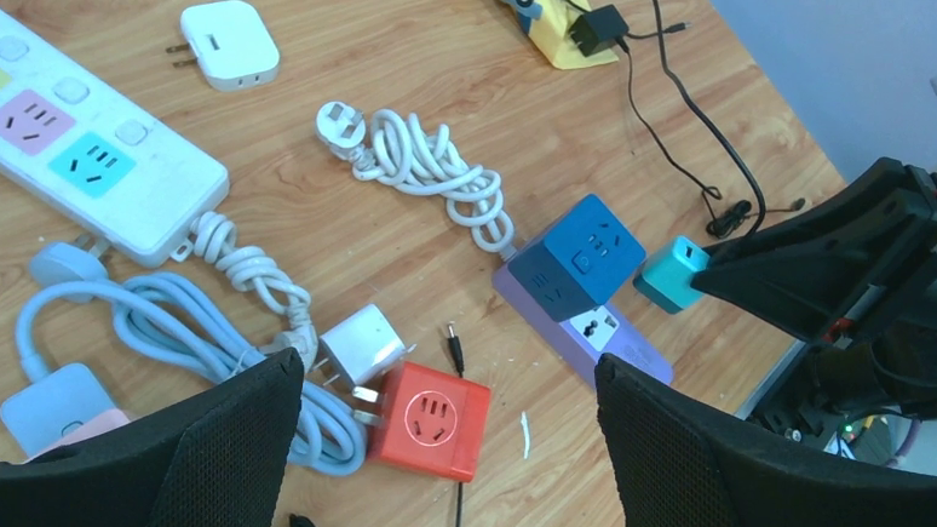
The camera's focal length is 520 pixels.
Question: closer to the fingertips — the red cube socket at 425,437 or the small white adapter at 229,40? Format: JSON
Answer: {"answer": "red cube socket"}

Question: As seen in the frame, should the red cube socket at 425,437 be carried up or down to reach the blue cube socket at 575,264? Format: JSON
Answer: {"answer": "up"}

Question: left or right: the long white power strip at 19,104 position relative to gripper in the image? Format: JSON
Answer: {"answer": "left"}

